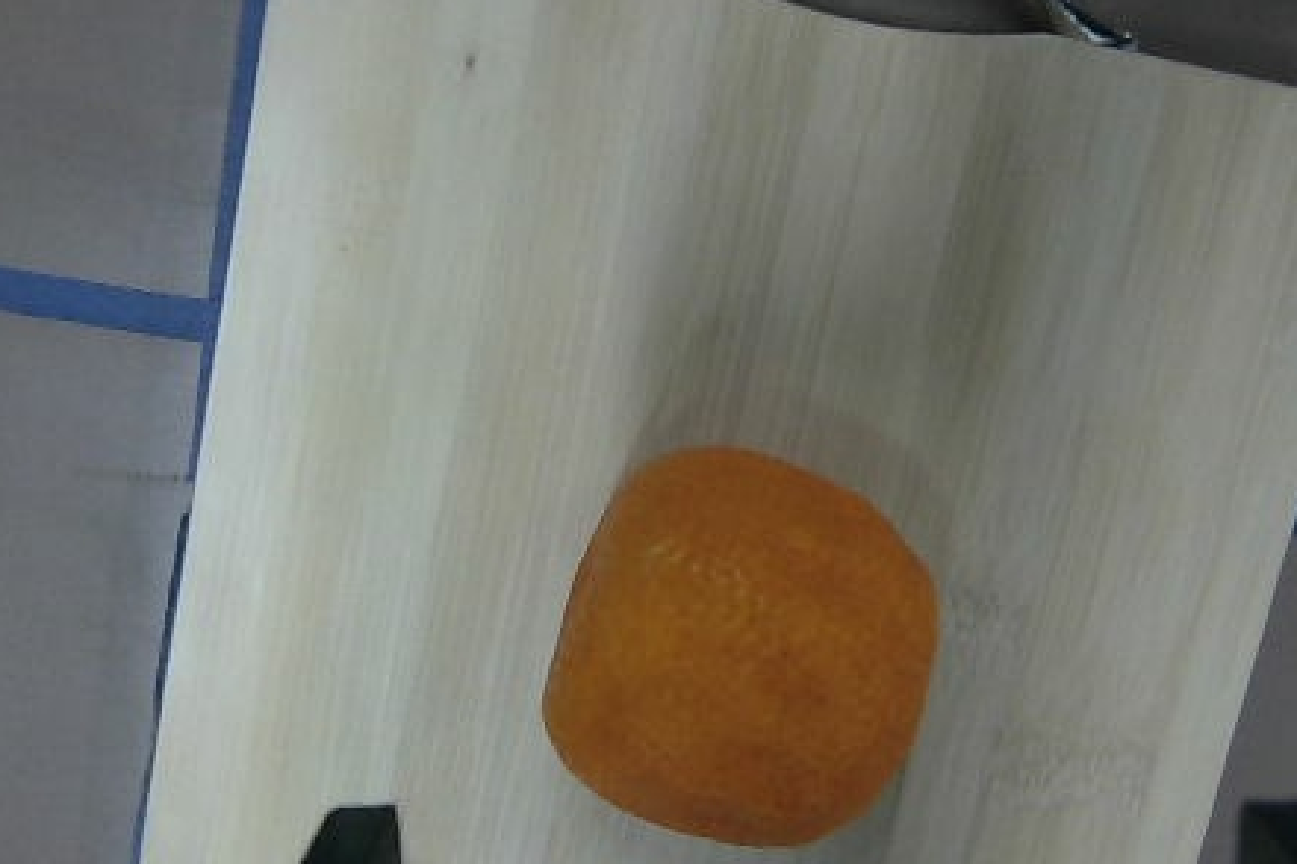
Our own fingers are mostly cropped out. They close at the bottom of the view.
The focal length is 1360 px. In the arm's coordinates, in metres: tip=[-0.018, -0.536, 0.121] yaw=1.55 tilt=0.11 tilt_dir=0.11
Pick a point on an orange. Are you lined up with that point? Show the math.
Orange: pixel (741, 662)
Spot straight below the gripper: (777, 662)
Offset right in the image ≈ -0.006 m
Offset up in the image ≈ 0.001 m
Image right, in the arm's axes = (cos(yaw), sin(yaw)) = (cos(1.55), sin(1.55)) = (0.021, 1.000)
Image up, in the arm's axes = (-sin(yaw), cos(yaw)) = (-1.000, 0.021)
Move = offset right * image right + offset up * image up = -0.006 * (0.021, 1.000) + 0.001 * (-1.000, 0.021) = (-0.001, -0.006) m
New position = tip + move = (-0.018, -0.536) + (-0.001, -0.006) = (-0.019, -0.542) m
Length of the move = sqrt((-0.001)^2 + (-0.006)^2) = 0.006 m
Lined up (within 0.02 m)? 0.006 < 0.02, so yes
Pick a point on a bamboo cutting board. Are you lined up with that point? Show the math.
Bamboo cutting board: pixel (591, 210)
Spot straight below the gripper: (777, 662)
Offset right in the image ≈ -0.031 m
Offset up in the image ≈ 0.062 m
Image right, in the arm's axes = (cos(yaw), sin(yaw)) = (cos(1.55), sin(1.55)) = (0.021, 1.000)
Image up, in the arm's axes = (-sin(yaw), cos(yaw)) = (-1.000, 0.021)
Move = offset right * image right + offset up * image up = -0.031 * (0.021, 1.000) + 0.062 * (-1.000, 0.021) = (-0.063, -0.030) m
New position = tip + move = (-0.018, -0.536) + (-0.063, -0.030) = (-0.081, -0.566) m
Length of the move = sqrt((-0.063)^2 + (-0.030)^2) = 0.070 m
Lined up (within 0.02 m)? 0.070 >= 0.02, so no
